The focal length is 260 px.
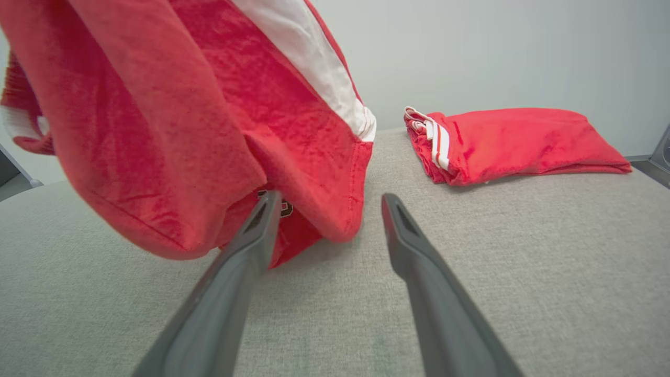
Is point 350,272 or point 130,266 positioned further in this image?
point 130,266

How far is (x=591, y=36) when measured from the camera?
1.782ft

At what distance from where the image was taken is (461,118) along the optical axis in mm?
335

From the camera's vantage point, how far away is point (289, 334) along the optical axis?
0.172 meters

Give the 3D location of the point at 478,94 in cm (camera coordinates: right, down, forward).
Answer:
(36.5, -22.5, 63.9)

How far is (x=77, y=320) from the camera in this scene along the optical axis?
0.203 m

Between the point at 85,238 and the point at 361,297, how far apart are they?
32.9 centimetres

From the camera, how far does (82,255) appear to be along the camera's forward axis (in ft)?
0.872

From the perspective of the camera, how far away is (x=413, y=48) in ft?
1.933

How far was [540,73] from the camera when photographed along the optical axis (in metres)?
0.599

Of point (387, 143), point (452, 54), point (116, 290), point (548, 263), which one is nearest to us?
point (548, 263)

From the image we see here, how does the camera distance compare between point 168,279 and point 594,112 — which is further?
point 594,112

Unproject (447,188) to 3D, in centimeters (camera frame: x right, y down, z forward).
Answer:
(11.8, 0.5, 26.2)

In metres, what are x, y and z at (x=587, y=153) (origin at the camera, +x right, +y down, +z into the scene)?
(0.265, -0.031, 0.258)

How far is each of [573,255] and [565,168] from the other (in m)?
0.117

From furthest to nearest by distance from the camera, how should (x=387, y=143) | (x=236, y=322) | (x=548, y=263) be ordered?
(x=387, y=143)
(x=548, y=263)
(x=236, y=322)

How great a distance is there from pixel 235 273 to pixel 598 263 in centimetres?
24.8

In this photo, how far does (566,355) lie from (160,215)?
230mm

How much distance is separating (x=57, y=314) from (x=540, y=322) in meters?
0.376

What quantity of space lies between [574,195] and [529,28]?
1.691ft

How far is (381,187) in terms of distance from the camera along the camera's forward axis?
28.1 centimetres

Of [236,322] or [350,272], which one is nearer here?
[236,322]

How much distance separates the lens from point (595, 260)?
18.0cm
